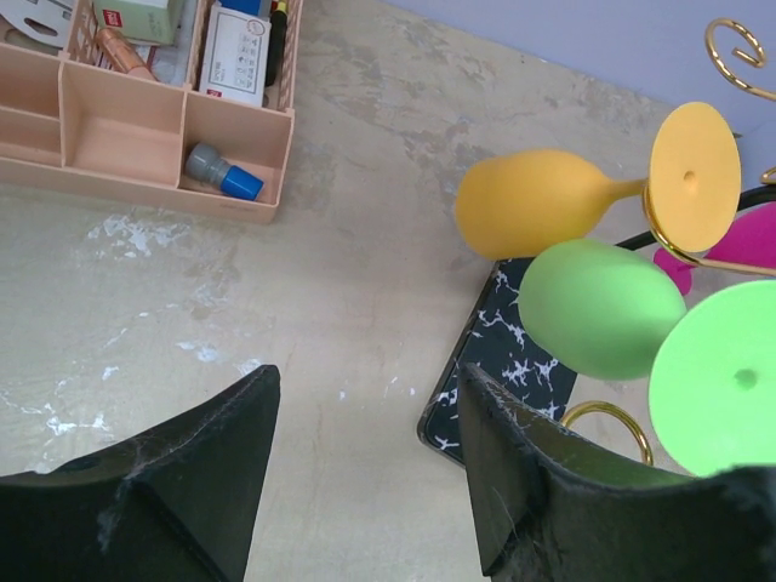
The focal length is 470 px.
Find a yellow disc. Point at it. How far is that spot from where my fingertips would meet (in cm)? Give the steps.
Where the fingertips would meet: pixel (368, 374), depth ≈ 14.8 cm
Yellow disc: pixel (694, 190), depth ≈ 24.8 cm
Ahead = object depth − fingertip depth = 24.8 − 14.8 = 10.0 cm
Right of the fingertips ≈ 16.8 cm
Down from the fingertips ≈ -8.0 cm
Distance = √(ahead² + right² + down²) = √(10.0² + 16.8² + (-8.0)²) = 21.1 cm
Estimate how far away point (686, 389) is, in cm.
16.6
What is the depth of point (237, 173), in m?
0.419
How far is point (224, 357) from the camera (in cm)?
40.4
